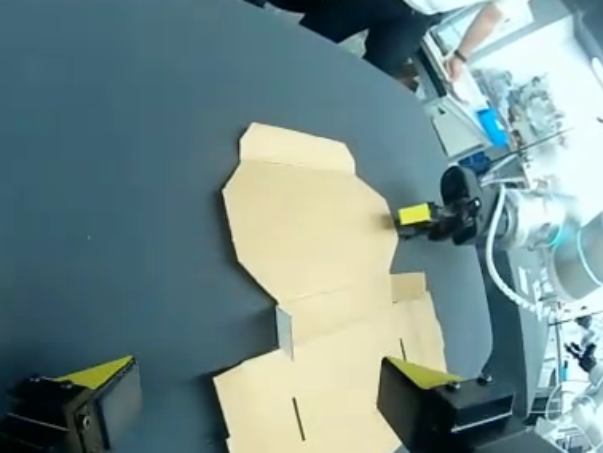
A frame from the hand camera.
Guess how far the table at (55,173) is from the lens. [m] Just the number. 0.19
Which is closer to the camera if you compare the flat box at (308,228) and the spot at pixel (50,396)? spot at pixel (50,396)
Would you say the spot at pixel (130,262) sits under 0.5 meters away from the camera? Yes
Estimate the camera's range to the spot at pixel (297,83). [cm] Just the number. 43
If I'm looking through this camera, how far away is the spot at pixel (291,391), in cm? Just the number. 27
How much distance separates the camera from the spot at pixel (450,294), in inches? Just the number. 22
